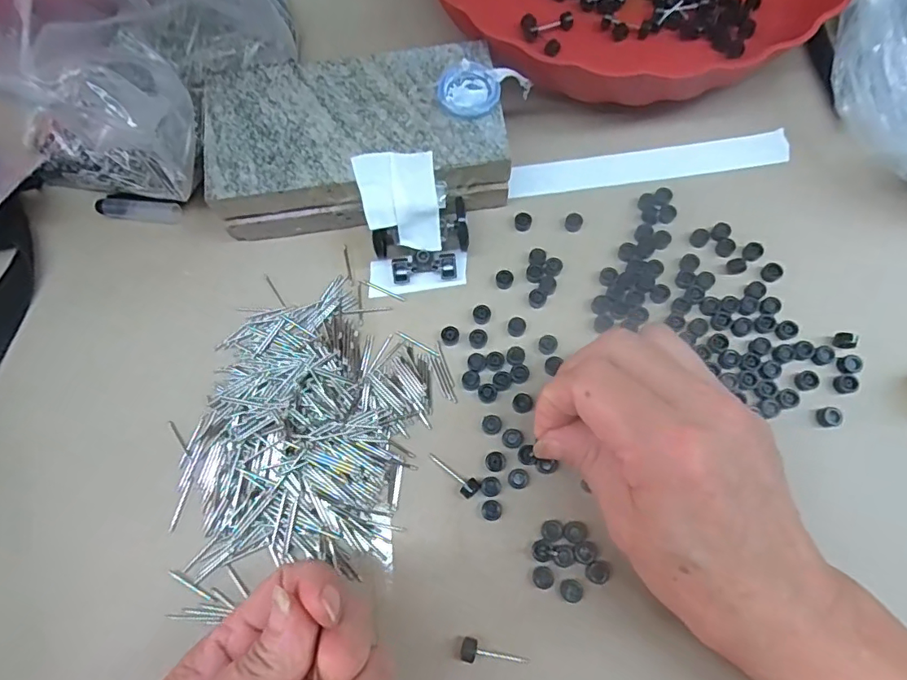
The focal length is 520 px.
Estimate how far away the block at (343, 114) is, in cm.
27.5
